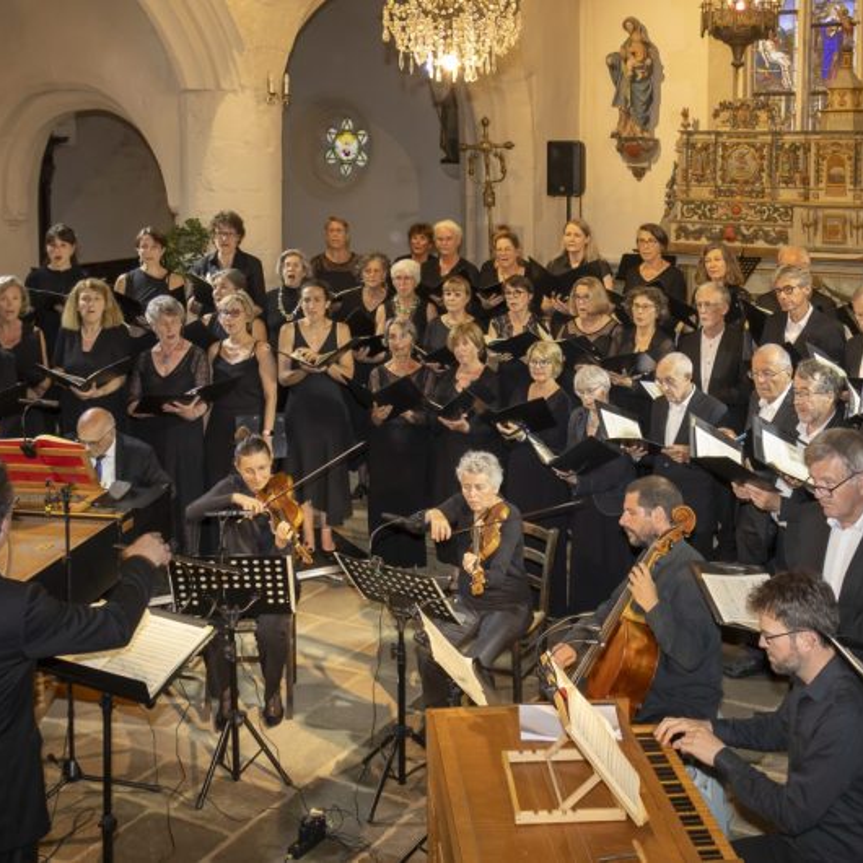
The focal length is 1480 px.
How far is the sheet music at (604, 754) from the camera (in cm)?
370.1
